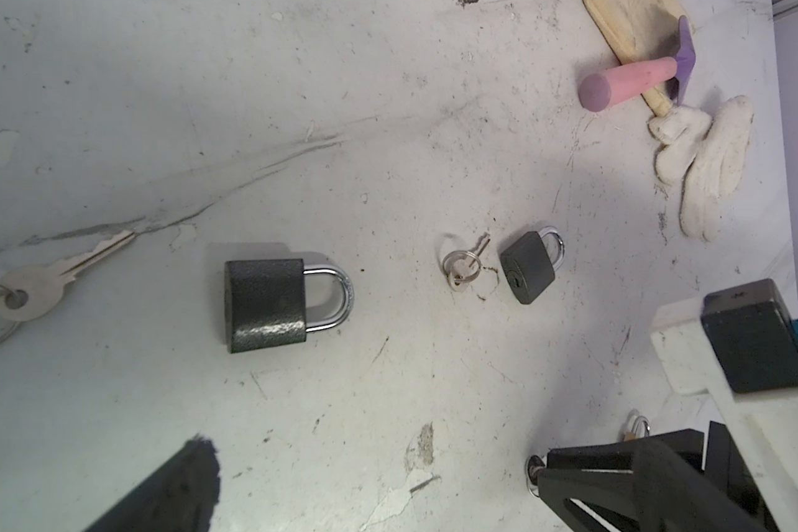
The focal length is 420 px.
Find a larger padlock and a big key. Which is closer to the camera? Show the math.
Larger padlock: at (266, 304), depth ≈ 15.8 cm
Big key: at (30, 291), depth ≈ 13.0 cm
Depths: 13.0 < 15.8
Answer: big key
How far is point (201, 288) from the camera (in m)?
0.158
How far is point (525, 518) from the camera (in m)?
0.237
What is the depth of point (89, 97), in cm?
14.6
